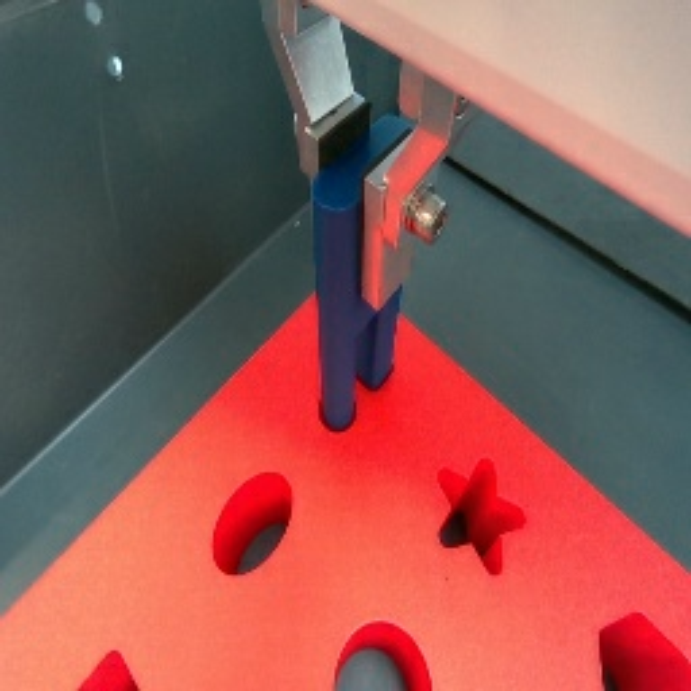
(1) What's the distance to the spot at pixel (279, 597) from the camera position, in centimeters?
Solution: ~16.0 cm
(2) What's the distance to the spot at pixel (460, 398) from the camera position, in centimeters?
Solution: ~20.3 cm
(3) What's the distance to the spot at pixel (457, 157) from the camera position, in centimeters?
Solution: ~36.3 cm
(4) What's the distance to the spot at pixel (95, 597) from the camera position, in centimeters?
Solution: ~15.9 cm
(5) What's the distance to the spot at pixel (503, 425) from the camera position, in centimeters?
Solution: ~19.7 cm
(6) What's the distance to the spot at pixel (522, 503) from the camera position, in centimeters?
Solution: ~17.9 cm
